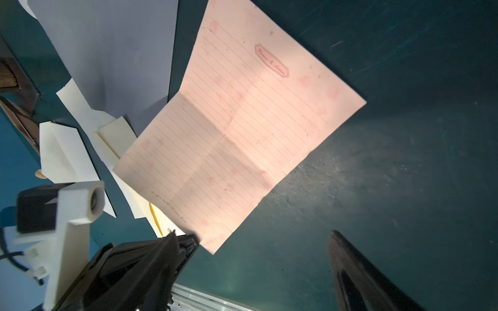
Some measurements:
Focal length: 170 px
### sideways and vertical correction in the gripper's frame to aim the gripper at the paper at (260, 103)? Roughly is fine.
The gripper should go 1 cm right and 5 cm up.

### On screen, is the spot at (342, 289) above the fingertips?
No.

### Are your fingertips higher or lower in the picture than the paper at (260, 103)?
The fingertips are lower in the picture.

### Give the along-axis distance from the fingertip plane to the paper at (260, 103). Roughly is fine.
Close to 9 cm.

